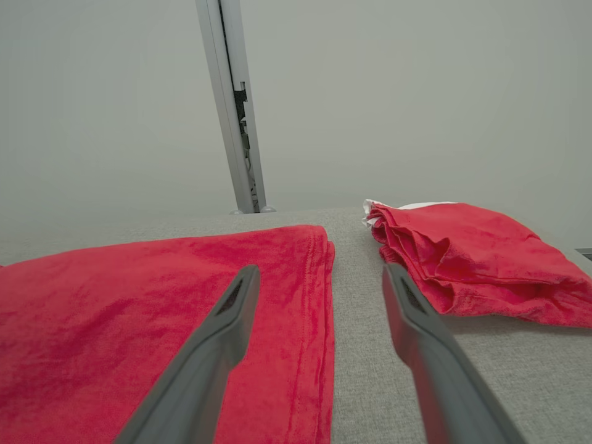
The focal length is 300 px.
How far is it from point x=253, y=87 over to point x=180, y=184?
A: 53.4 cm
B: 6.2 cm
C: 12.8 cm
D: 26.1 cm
D

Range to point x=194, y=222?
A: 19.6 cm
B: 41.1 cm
B

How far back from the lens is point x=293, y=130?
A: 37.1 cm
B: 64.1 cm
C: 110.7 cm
B

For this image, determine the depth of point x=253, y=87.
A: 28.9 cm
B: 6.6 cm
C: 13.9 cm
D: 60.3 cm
D

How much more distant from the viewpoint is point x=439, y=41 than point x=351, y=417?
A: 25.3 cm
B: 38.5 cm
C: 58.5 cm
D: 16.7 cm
B

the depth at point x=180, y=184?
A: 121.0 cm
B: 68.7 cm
B

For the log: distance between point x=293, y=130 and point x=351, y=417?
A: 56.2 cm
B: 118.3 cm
A

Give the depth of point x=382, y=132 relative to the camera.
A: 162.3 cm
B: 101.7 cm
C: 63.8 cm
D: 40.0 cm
C

